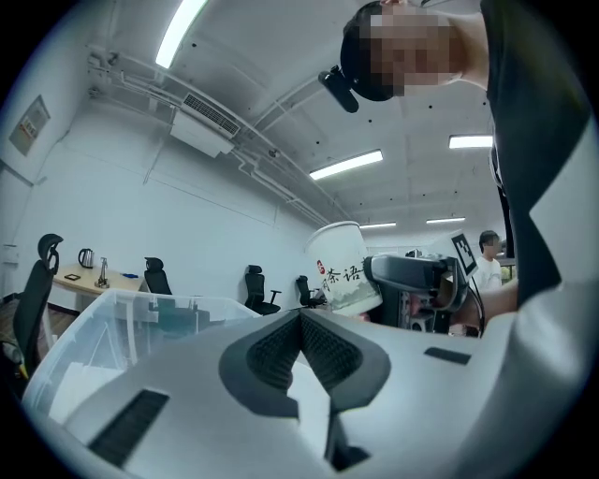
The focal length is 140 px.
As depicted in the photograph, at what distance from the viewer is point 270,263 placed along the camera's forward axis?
3.10 m

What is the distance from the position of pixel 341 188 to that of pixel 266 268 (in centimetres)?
302.7

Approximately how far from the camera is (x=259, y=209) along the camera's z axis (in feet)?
9.79

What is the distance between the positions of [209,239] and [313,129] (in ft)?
8.75

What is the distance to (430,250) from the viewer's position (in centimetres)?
389.5

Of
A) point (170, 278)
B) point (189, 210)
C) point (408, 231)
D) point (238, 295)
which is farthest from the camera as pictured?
point (408, 231)

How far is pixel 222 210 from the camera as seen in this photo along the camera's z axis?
2328 mm

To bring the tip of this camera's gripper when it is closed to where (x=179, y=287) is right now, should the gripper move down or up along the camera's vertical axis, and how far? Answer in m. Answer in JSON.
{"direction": "down", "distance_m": 0.676}

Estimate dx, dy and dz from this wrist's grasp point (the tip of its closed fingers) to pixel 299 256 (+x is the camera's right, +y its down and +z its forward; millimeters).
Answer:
(-11, 434, 3826)

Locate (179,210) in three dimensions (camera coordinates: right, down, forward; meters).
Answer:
(-1.853, -0.454, 1.755)

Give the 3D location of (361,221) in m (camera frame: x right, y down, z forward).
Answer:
(2.524, -0.750, 5.481)

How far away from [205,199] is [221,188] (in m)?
0.38

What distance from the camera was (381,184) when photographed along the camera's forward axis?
11.368ft

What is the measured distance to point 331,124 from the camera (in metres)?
2.03

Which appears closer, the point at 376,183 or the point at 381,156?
the point at 381,156

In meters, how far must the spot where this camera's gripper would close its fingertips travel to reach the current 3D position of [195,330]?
0.56

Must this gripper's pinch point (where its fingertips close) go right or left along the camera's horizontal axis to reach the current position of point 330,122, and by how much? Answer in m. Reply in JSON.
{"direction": "right", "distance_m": 0.518}

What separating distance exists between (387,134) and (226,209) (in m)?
3.27

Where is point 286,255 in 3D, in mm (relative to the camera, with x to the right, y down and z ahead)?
(-334, 415, 3535)

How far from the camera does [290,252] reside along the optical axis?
12.018 feet

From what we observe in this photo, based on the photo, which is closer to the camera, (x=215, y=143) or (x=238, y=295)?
(x=215, y=143)

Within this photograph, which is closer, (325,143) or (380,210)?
(325,143)

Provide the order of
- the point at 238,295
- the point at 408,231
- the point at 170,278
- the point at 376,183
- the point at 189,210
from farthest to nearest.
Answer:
the point at 408,231 → the point at 376,183 → the point at 238,295 → the point at 189,210 → the point at 170,278

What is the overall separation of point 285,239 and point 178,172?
2660 mm

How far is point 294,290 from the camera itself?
366.7cm

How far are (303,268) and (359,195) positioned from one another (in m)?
2.86

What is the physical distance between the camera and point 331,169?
2.09 m
